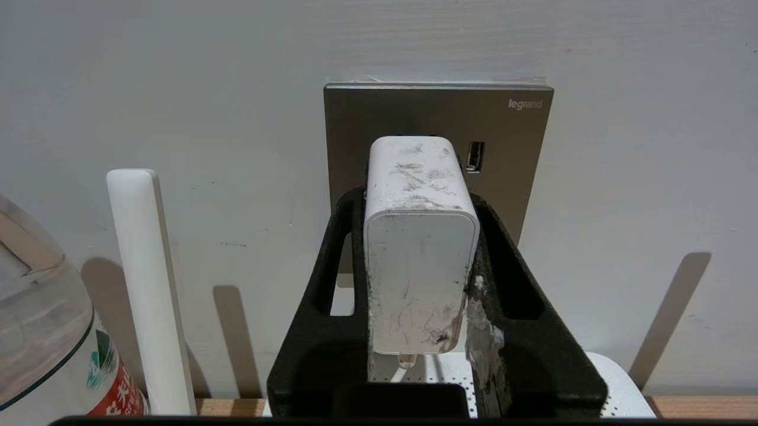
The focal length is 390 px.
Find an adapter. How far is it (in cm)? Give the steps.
Location: (421, 248)
Edges: (363, 245), (477, 245)
Span in pixels = 477 - 363 = 114 px
Real span ≈ 2.9 cm
Distance = focal length * real span / span in pixels = 390 * 2.9 / 114 = 9.9 cm
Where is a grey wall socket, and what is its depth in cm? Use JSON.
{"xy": [509, 136], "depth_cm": 15.6}
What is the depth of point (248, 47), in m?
0.15
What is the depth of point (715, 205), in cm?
18.0
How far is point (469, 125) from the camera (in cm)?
15.3
